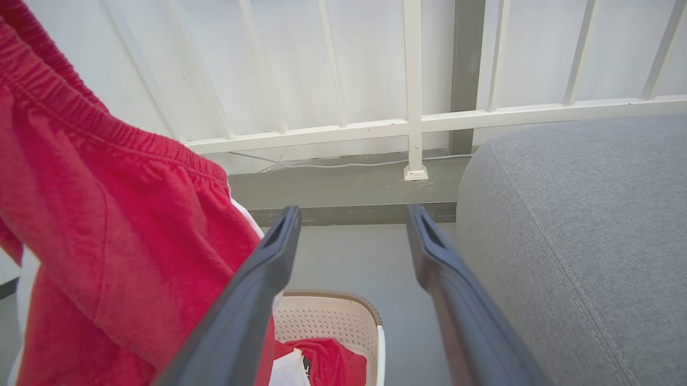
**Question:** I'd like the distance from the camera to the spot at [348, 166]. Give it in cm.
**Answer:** 94.0 centimetres.

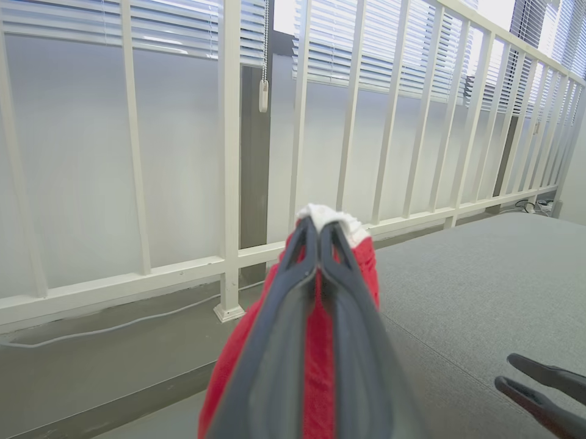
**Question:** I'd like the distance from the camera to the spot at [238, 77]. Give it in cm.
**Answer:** 66.2 centimetres.

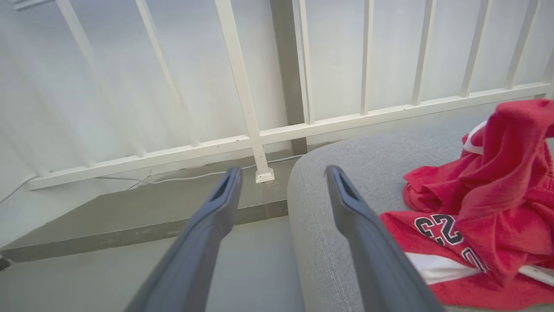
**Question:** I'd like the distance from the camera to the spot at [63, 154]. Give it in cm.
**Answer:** 76.4 centimetres.

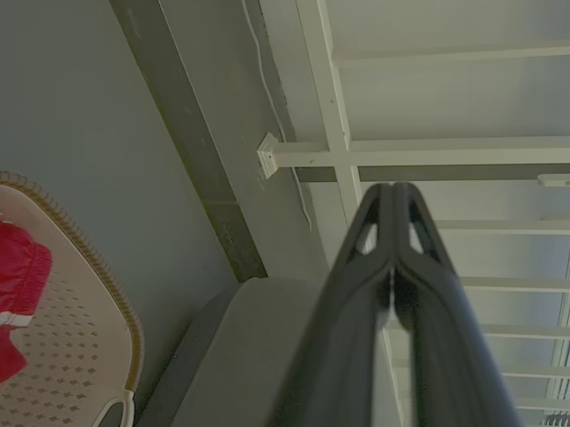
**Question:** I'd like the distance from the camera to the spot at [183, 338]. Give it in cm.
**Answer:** 76.2 centimetres.

